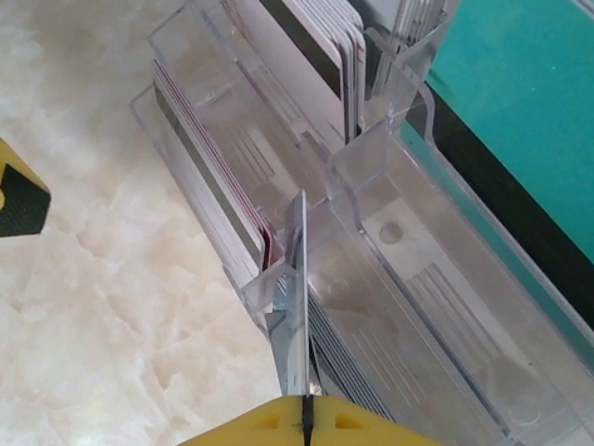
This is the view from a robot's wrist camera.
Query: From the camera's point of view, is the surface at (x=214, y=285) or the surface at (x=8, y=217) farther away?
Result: The surface at (x=214, y=285).
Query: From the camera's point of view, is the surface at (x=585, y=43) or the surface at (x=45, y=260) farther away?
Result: The surface at (x=45, y=260).
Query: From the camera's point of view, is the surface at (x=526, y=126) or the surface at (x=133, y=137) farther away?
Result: The surface at (x=133, y=137).
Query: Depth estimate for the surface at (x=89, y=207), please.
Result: 242 millimetres.
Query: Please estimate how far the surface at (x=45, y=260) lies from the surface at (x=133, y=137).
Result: 73 millimetres.
